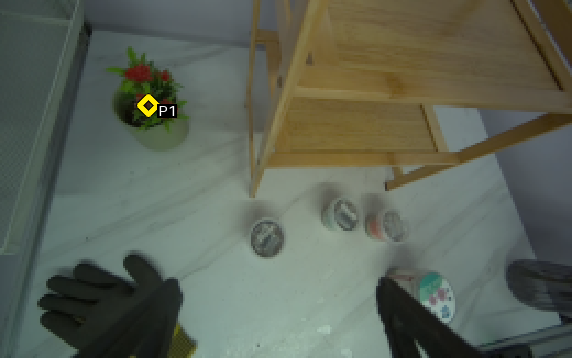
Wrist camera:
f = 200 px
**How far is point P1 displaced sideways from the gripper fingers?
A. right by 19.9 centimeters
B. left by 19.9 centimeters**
B. left by 19.9 centimeters

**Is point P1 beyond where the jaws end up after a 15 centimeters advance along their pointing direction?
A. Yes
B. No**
A. Yes

